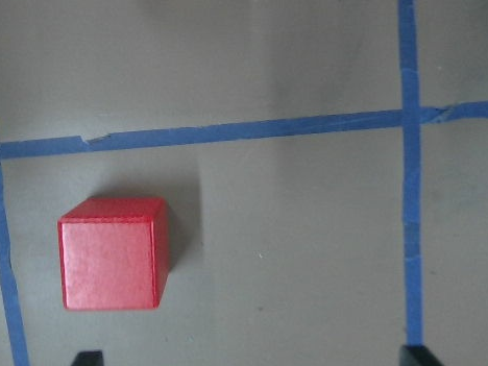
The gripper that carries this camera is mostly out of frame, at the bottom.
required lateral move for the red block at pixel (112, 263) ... left
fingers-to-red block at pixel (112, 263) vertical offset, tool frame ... 1.2cm up
